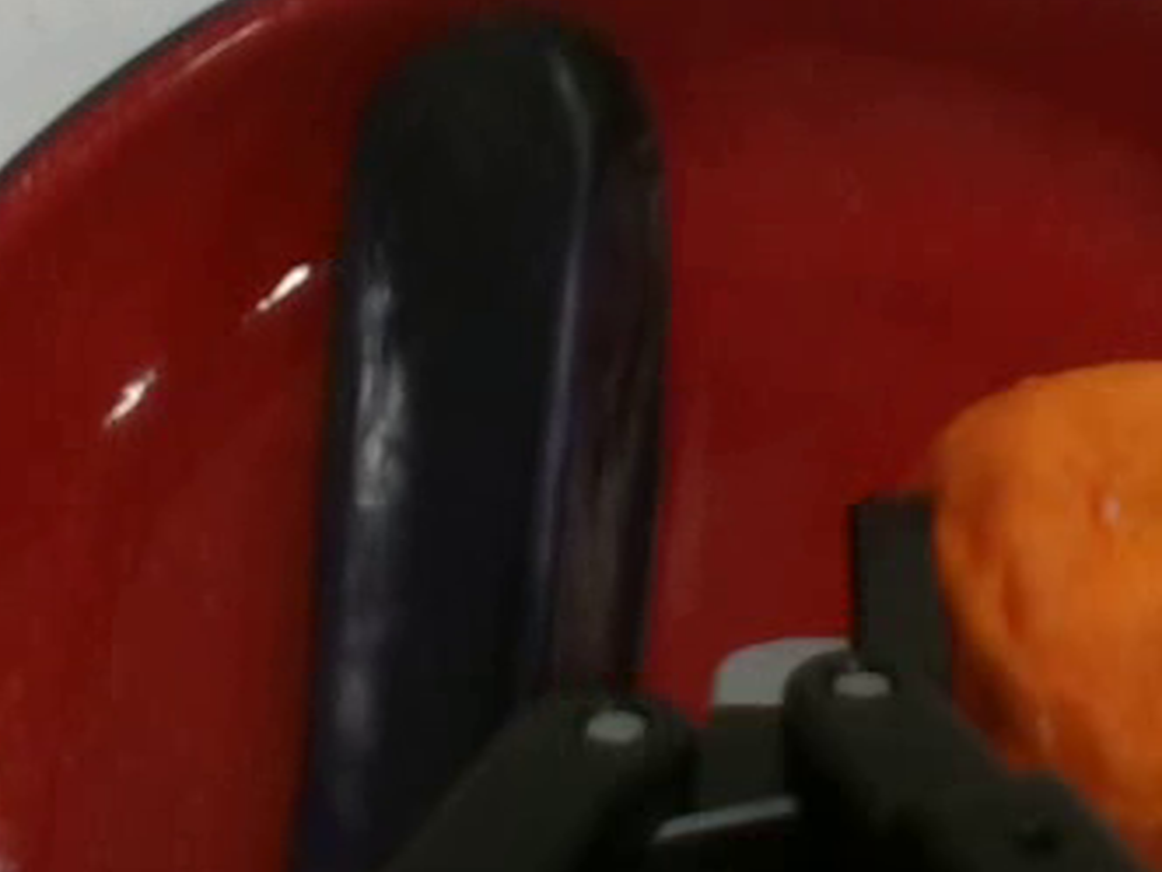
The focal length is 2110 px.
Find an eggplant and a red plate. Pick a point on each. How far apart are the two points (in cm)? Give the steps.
Eggplant: at (502, 274), depth ≈ 25.7 cm
Red plate: at (992, 134), depth ≈ 29.8 cm
Gap in the image plane ≈ 6.5 cm
Depth gap = 29.8 - 25.7 = 4.1 cm
Distance = √(gap in the image plane² + depth gap²) = √(6.5² + 4.1²) = 7.7 cm
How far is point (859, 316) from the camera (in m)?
0.295
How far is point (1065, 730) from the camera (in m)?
0.158
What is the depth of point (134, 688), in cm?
28.4
